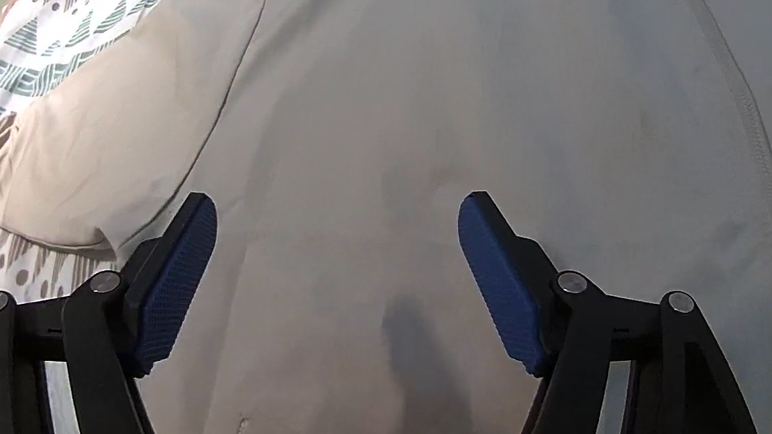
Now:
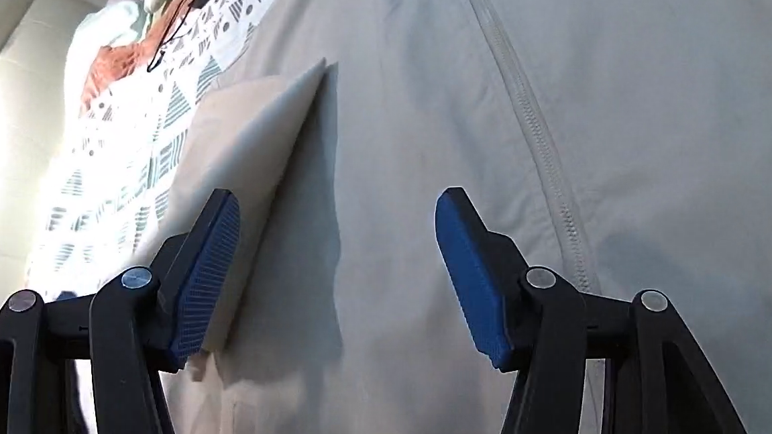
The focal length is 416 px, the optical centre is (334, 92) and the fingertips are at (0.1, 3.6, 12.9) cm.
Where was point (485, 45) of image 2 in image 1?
[694, 20]
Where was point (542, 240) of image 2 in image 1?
[764, 247]
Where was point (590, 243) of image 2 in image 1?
out of view
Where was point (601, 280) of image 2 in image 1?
out of view
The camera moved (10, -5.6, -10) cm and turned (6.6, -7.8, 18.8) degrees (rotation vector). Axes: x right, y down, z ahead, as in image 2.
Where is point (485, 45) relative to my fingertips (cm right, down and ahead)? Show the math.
In image 1: (694, 20)
Lens distortion: too large to triangulate
Depth by eye: about 23.4 cm
Right of the camera: about 8.9 cm
Down from the camera: about -2.8 cm
From the fingertips = (right, down, depth) - fingertips = (8.9, -2.8, 23.4) - (0.1, 3.6, 12.9) = (8.8, -6.4, 10.5) cm
If I closed now, would that point be between the fingertips? no
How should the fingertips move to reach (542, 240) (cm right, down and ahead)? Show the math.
In image 1: (764, 247)
Lens distortion: too large to triangulate
Depth by eye: about 15.8 cm
Right of the camera: about 9.1 cm
Down from the camera: about 6.5 cm
From the fingertips = (right, down, depth) - fingertips = (9.1, 6.5, 15.8) - (0.1, 3.6, 12.9) = (9.0, 2.9, 2.9) cm
If I closed now, would that point be between the fingertips? no
